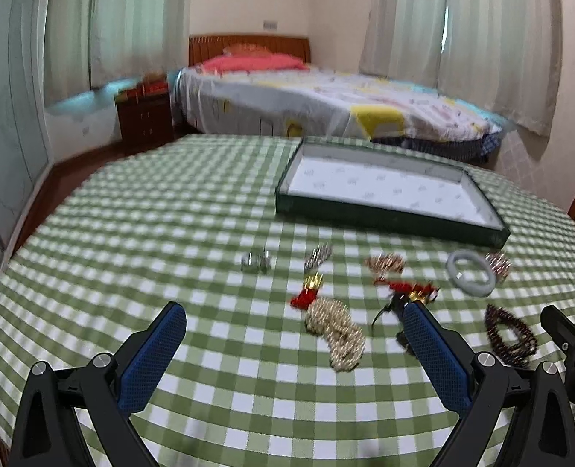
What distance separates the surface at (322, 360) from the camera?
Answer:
Approximately 0.18 meters.
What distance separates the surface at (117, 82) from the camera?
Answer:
Approximately 1.64 meters.
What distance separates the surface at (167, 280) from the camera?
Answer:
Approximately 0.24 meters.
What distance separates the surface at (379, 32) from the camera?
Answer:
Approximately 1.61 meters.
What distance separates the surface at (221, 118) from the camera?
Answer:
Approximately 1.26 meters.
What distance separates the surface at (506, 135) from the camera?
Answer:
Approximately 1.20 meters.
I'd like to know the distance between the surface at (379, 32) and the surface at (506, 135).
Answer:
1.30 meters
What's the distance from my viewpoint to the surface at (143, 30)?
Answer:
It's 1.46 meters away.
